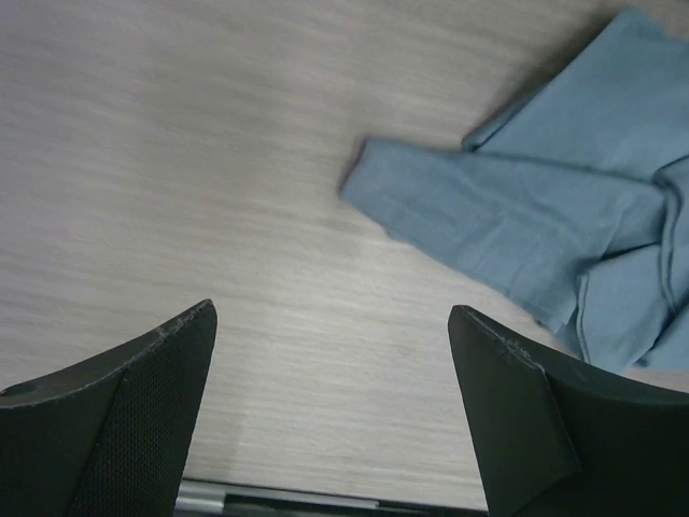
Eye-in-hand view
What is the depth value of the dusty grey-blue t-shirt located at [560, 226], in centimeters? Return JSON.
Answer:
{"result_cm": 33.3}
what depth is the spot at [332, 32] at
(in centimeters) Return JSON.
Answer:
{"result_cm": 28.5}
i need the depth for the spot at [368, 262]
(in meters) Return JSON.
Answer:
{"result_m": 0.323}
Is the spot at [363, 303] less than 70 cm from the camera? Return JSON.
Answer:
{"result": true}
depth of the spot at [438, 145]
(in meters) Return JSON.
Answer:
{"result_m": 0.310}
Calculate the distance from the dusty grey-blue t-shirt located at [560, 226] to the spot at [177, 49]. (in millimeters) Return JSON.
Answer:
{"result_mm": 308}
